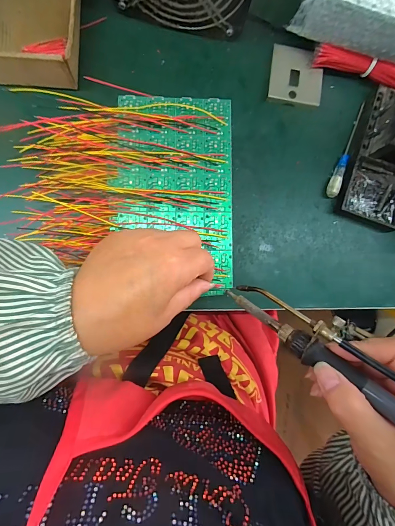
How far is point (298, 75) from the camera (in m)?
0.337
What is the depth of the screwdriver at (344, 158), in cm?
34.6
